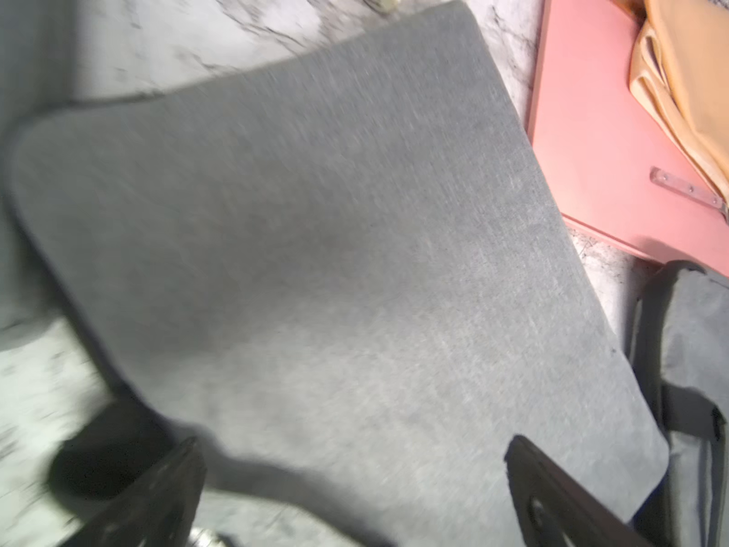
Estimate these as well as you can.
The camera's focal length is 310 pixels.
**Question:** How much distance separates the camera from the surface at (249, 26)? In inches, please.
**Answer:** About 7.3 inches

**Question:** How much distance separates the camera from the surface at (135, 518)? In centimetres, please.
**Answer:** About 6.2 centimetres

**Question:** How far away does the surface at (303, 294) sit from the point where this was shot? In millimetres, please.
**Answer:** About 150 millimetres

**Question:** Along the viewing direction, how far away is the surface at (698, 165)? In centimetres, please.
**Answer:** About 35.3 centimetres

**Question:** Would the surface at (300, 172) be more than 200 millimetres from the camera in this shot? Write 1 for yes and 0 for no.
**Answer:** 0

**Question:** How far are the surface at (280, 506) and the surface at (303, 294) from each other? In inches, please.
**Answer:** About 3.8 inches

